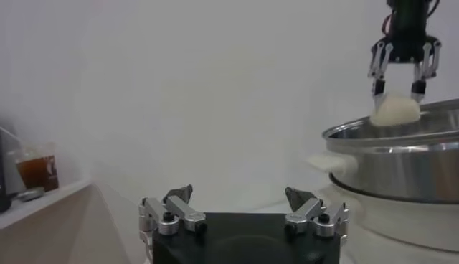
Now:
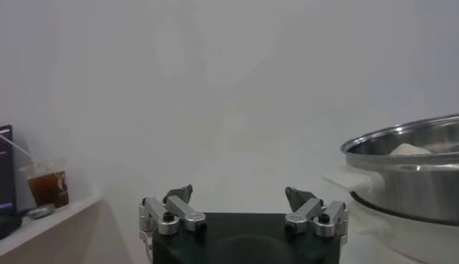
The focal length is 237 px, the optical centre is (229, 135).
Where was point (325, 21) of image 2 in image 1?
[314, 11]
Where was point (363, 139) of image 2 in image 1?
[345, 127]
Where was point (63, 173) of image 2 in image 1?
[52, 157]
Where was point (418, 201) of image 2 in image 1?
[386, 181]
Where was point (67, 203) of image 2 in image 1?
[56, 187]
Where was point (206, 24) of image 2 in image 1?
[197, 11]
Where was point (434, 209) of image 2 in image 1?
[399, 189]
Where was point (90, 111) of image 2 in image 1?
[79, 96]
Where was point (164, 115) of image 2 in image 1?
[154, 102]
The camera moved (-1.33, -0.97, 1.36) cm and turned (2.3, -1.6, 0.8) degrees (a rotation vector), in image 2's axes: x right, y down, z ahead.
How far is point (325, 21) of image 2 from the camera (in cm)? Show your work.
Same point in image 1: (314, 11)
Lens distortion: small
Without the rotation = (314, 11) rotated by (-2.3, 1.6, -0.8) degrees = (318, 20)
Disparity in x = 318 − 325 = -7 px, too small to triangulate
Estimated depth ≈ 67.3 cm
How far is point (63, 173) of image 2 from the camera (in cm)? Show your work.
Same point in image 1: (52, 157)
Lens distortion: small
Without the rotation = (52, 157) rotated by (-2.3, 1.6, -0.8) degrees = (62, 168)
Disparity in y = 168 − 173 = -5 px, too small to triangulate
Estimated depth ≈ 65.2 cm
